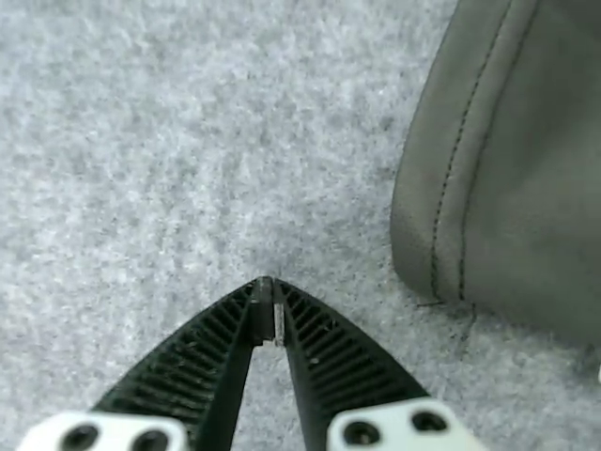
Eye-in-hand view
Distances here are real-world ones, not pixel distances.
distance from the spot at [81, 181] to the spot at [21, 195]: 2 cm
the spot at [81, 181] camera depth: 12 cm
greater camera distance (the spot at [430, 426], the spot at [21, 195]): the spot at [21, 195]
